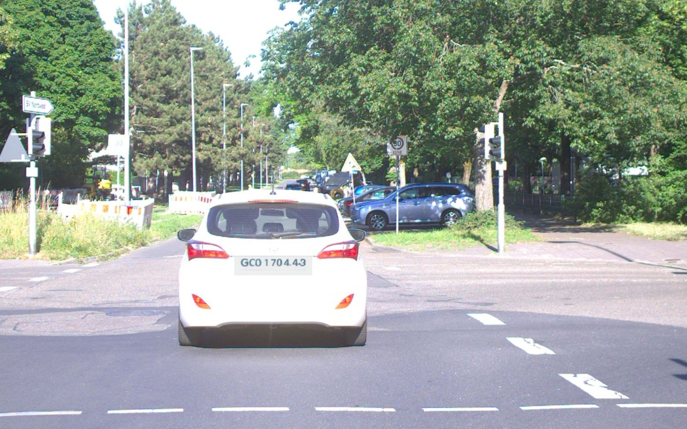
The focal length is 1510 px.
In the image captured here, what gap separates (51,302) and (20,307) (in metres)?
0.68

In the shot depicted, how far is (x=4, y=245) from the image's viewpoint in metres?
33.7

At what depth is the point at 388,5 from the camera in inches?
1637

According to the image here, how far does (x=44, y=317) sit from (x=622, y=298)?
316 inches

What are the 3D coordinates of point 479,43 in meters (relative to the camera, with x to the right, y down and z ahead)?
(4.11, -5.13, 45.71)

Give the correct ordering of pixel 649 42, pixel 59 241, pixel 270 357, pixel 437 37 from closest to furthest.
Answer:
1. pixel 270 357
2. pixel 59 241
3. pixel 437 37
4. pixel 649 42

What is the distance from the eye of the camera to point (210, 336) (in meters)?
13.8

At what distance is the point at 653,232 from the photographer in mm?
41527

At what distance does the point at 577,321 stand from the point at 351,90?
25.6 metres

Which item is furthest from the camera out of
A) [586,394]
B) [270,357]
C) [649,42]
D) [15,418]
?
[649,42]

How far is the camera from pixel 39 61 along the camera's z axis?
78889mm

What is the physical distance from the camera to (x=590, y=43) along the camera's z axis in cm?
4445

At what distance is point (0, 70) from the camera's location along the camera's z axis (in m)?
68.2

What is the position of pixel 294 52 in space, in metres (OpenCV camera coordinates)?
(-1.39, -4.61, 43.13)

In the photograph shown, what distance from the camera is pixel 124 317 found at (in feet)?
58.6

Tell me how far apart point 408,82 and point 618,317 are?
21.7 metres

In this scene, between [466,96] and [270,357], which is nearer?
[270,357]

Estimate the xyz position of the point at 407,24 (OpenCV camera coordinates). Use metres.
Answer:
(1.73, -5.08, 40.62)

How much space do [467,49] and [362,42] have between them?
17.1 feet

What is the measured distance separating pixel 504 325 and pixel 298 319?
4207 mm

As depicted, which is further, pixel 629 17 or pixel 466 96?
pixel 629 17

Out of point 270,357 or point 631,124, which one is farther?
point 631,124

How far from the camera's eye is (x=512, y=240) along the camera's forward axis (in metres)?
39.0
